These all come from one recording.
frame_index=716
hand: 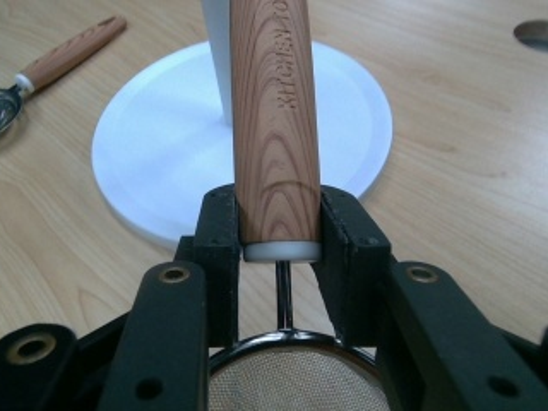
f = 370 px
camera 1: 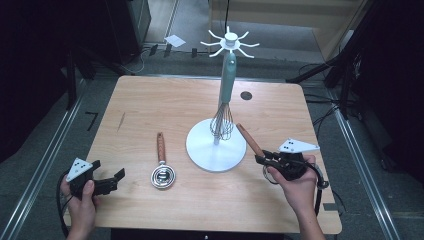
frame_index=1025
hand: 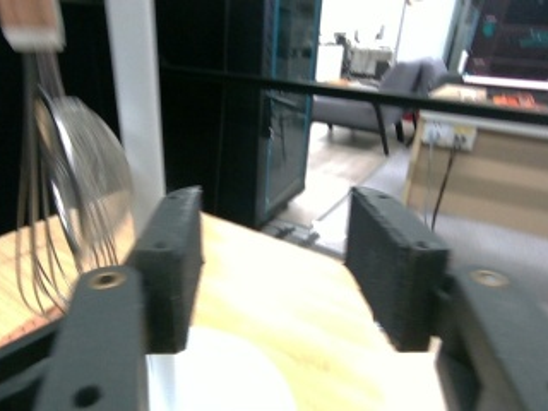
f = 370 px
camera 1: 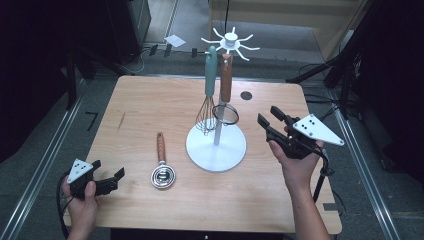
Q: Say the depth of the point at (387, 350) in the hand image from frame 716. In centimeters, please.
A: About 7.6cm.
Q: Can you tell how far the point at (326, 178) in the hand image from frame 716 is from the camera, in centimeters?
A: About 22.5cm.
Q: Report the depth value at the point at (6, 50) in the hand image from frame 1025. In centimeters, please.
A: About 100.3cm.
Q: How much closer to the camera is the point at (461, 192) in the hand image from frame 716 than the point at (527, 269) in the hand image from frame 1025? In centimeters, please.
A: 150.7cm.
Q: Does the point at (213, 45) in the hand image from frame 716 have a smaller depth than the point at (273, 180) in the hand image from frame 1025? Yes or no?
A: Yes.
